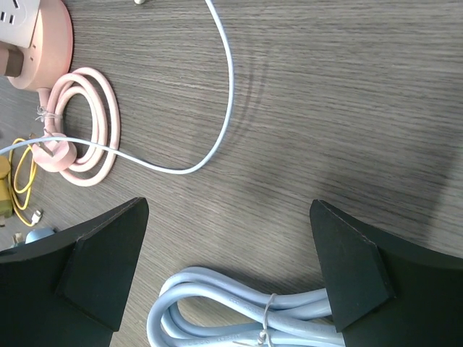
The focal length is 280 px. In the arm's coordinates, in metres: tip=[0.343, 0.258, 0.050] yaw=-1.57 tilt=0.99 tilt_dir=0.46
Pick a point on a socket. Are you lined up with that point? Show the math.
Socket: at (18, 14)
Going straight down, the gripper lands at: (259, 200)
Error right in the picture ≈ -0.214 m
Error up in the picture ≈ 0.155 m
Picture right, in the arm's axes = (cos(yaw), sin(yaw)) = (cos(-1.57), sin(-1.57)) = (0.001, -1.000)
Picture up, in the arm's axes = (-sin(yaw), cos(yaw)) = (1.000, 0.001)
Move = error right * picture right + error up * picture up = -0.214 * (0.001, -1.000) + 0.155 * (1.000, 0.001) = (0.155, 0.214) m
Target = tip + move = (0.343, 0.258) + (0.155, 0.214) = (0.498, 0.472) m
Distance to move = sqrt(0.155^2 + 0.214^2) = 0.264 m
Lined up (within 0.02 m)? 0.264 >= 0.02, so no
